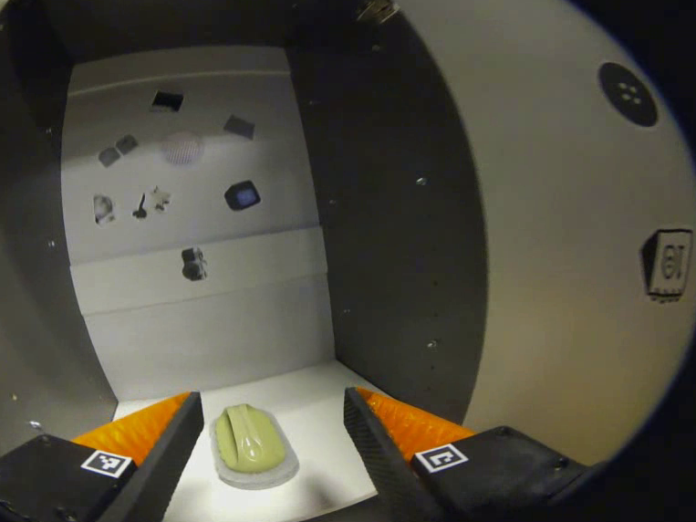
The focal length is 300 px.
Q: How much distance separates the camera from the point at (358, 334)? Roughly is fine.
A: 38 centimeters.
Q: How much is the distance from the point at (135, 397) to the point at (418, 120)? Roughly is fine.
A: 51 centimeters.
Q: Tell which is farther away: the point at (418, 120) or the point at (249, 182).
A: The point at (249, 182).
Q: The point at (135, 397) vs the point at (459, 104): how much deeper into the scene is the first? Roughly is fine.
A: 12 centimeters.
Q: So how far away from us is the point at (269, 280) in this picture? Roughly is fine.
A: 39 centimeters.
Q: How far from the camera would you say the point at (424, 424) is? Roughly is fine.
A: 10 centimeters.
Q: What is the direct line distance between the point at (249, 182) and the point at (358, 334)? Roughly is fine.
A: 28 centimeters.
